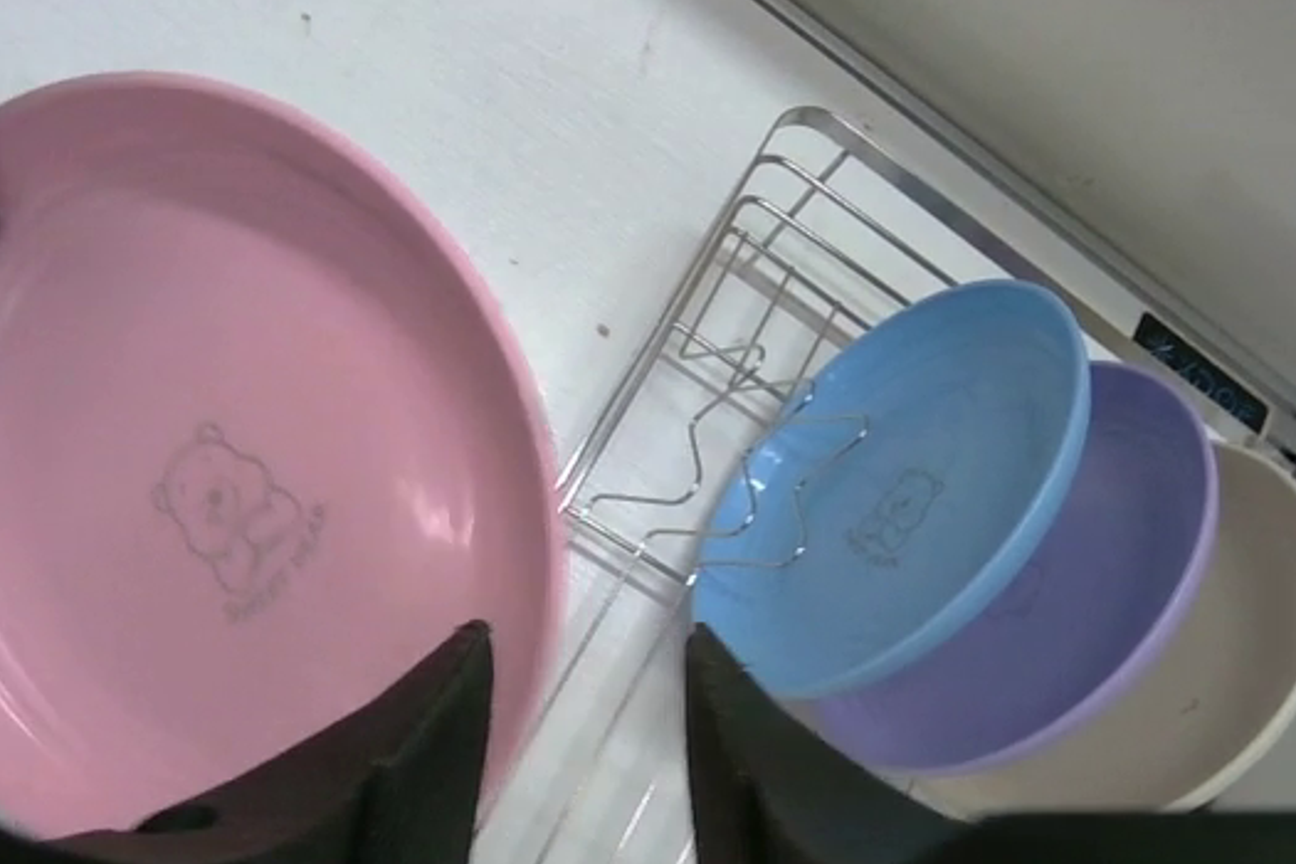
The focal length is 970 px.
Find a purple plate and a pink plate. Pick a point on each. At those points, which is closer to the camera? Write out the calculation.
Purple plate: at (1107, 586), depth ≈ 35.9 cm
Pink plate: at (196, 450), depth ≈ 24.7 cm
Depths: 24.7 < 35.9
Answer: pink plate
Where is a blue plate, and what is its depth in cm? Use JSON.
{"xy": [914, 480], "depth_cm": 39.8}
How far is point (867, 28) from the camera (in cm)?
54.5
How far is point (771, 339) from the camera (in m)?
0.508
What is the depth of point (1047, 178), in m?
0.575
